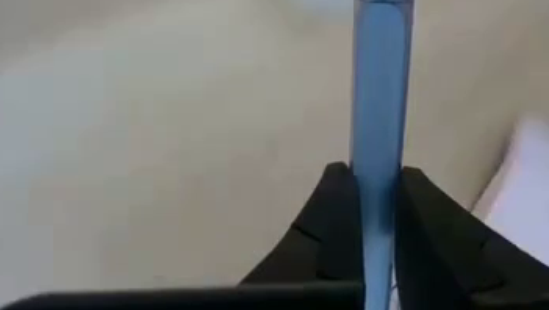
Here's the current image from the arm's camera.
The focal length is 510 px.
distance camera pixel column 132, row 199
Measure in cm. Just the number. 22.7
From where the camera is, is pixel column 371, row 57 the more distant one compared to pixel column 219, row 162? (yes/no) no
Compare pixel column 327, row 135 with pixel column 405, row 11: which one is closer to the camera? pixel column 405, row 11
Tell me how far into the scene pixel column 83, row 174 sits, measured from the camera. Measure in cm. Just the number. 22.3
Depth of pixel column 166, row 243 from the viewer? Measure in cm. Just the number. 23.1
